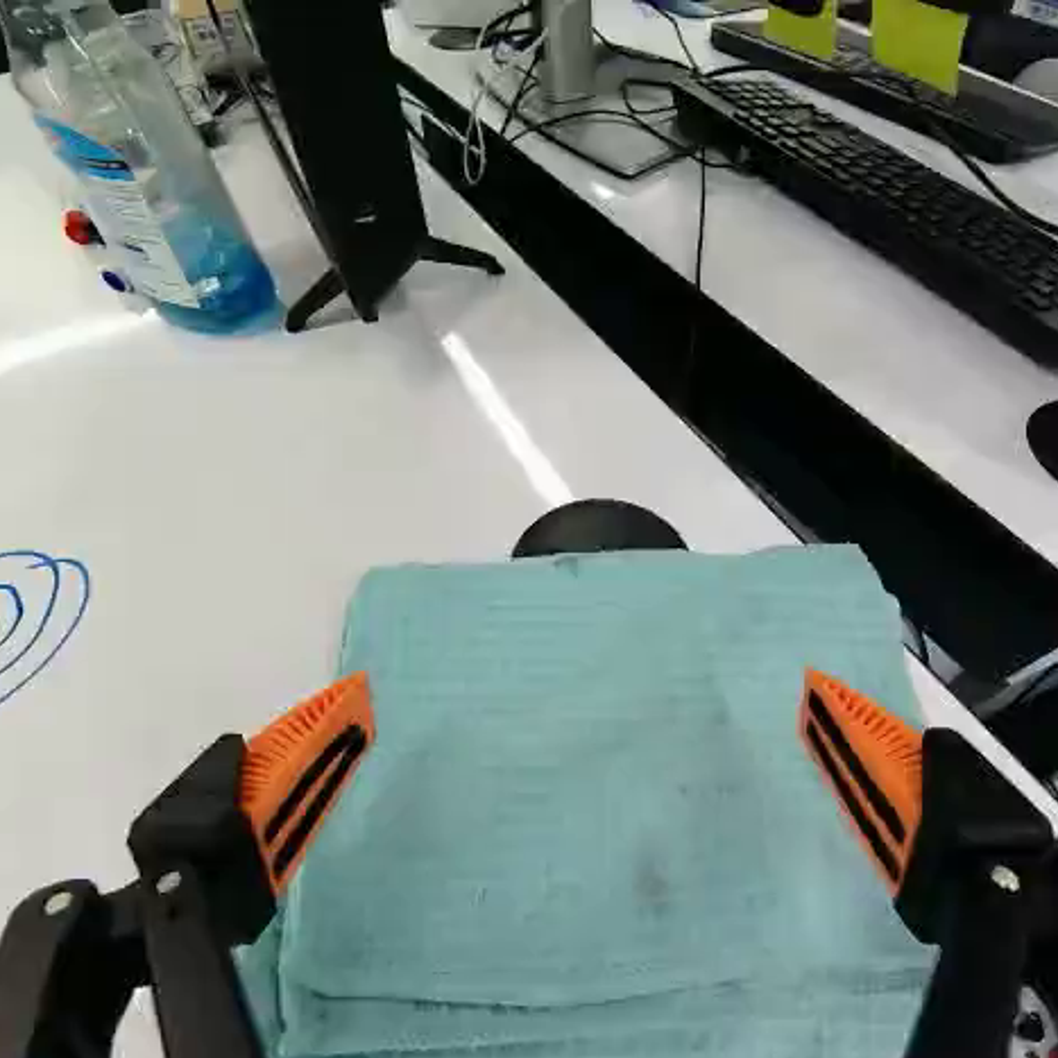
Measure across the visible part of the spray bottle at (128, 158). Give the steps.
True size ≈ 6.8 cm
Opposite edges: (80, 182), (192, 127)
Size in the image = sqrt((192 - 80)^2 + (182 - 127)^2) = 125 px
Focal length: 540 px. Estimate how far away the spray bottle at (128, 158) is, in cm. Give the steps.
Depth = focal length * true size / size in the image = 540 * 6.8 / 125 = 29.4 cm
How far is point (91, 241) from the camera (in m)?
0.417
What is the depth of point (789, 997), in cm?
16.1
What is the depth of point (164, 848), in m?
0.102
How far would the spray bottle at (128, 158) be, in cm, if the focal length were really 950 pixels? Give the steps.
Depth = focal length * true size / size in the image = 950 * 6.8 / 125 = 51.7 cm
